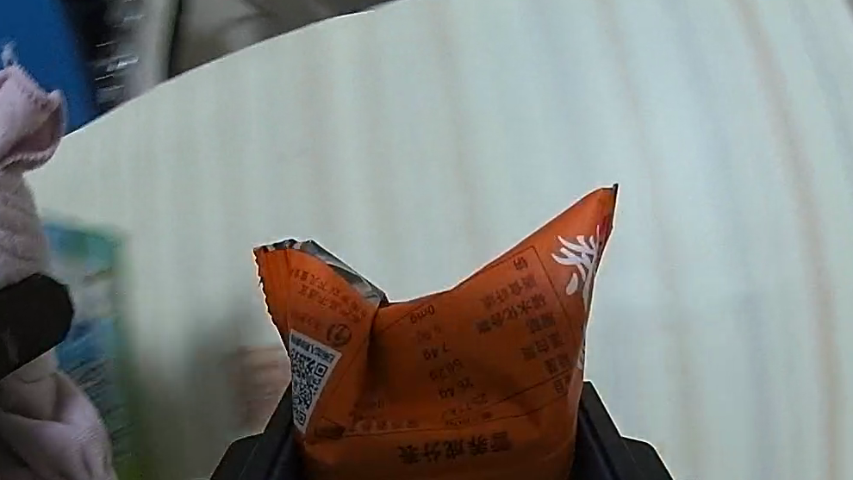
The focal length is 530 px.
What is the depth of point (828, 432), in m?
0.216
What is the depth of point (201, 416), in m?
0.306
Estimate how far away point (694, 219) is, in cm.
24.6
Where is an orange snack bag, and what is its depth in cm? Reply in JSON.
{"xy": [436, 410], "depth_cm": 8.9}
